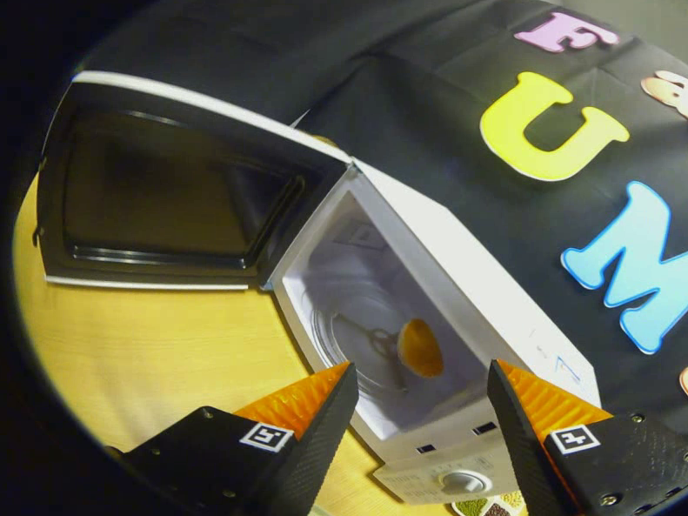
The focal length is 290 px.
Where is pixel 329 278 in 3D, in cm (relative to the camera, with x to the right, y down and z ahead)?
(-2.2, 3.2, 40.2)

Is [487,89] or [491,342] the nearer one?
[491,342]

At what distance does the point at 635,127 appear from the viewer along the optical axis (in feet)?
0.948

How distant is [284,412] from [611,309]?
59.0cm

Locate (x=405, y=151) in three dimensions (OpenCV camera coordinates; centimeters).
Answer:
(14.3, -30.6, 64.6)

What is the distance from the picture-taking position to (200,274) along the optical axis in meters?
0.291

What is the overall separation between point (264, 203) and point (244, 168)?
59mm

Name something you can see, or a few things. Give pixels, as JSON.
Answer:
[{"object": "white box-shaped microwave oven", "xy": [425, 299]}, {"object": "pale wooden tabletop", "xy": [155, 351]}]

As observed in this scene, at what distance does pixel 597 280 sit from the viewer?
368 mm

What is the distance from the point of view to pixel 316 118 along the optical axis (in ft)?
2.355

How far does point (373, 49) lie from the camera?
63.7 centimetres

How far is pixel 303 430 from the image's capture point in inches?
3.36

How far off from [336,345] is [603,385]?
1.806 ft

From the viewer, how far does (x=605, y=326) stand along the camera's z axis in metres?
0.345

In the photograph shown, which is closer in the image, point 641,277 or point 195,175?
point 195,175

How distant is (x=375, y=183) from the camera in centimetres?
27.4

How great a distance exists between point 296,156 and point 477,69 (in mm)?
673

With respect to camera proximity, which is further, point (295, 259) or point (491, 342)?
point (295, 259)
